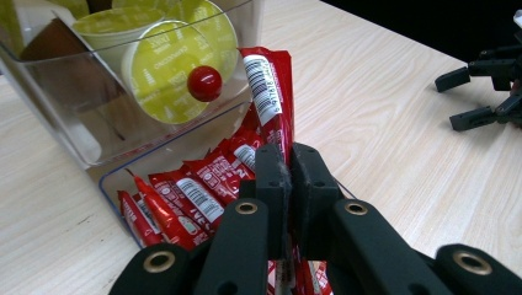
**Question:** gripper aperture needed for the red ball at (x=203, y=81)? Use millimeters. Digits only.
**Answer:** 16

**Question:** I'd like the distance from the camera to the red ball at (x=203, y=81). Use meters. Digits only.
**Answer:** 0.13

